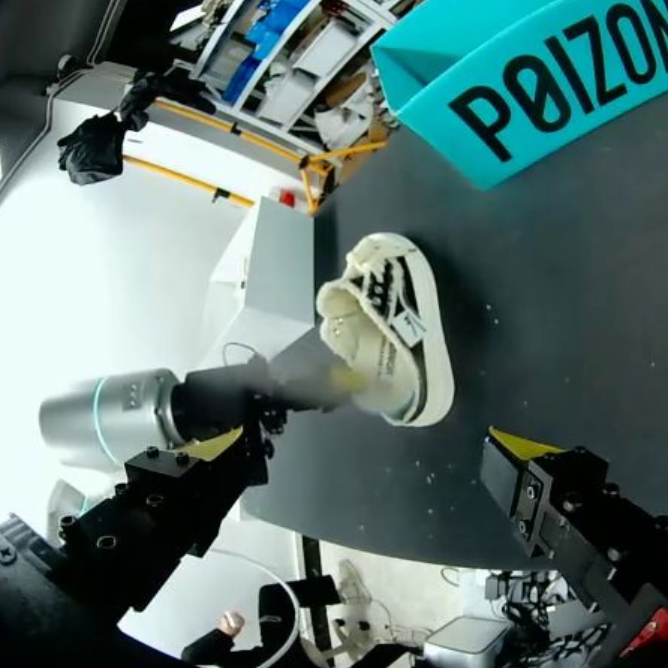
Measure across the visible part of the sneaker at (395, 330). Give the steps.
Physical size ≈ 13.0 cm
Edges: (325, 344), (441, 322)
Size in the image = √((441 - 325)² + (344 - 322)²) = 118 px
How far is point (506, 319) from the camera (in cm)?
28.9
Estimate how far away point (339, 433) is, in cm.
44.9
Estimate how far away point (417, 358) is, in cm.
30.8
